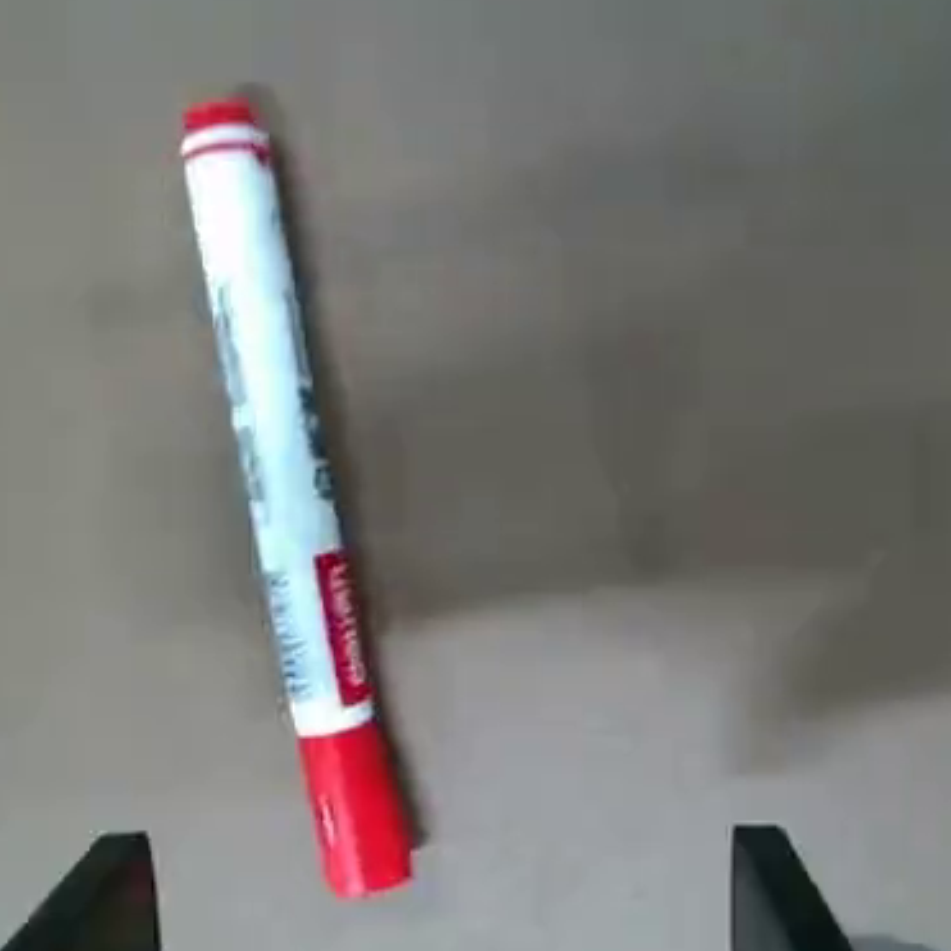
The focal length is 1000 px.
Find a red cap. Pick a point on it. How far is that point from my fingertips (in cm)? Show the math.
Where the fingertips would meet: at (448, 885), depth: about 15.6 cm
Red cap: at (355, 795), depth: about 17.9 cm
Ahead = object depth - fingertip depth = 17.9 - 15.6 = 2.3 cm
Right of the fingertips: about -1.8 cm
Down from the fingertips: about -0.8 cm
Distance = sqrt(ahead^2 + right^2 + down^2) = sqrt(2.3^2 + (-1.8)^2 + (-0.8)^2) = 3.0 cm
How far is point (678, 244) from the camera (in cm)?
17.2
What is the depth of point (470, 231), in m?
0.179
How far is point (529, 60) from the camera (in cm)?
17.5
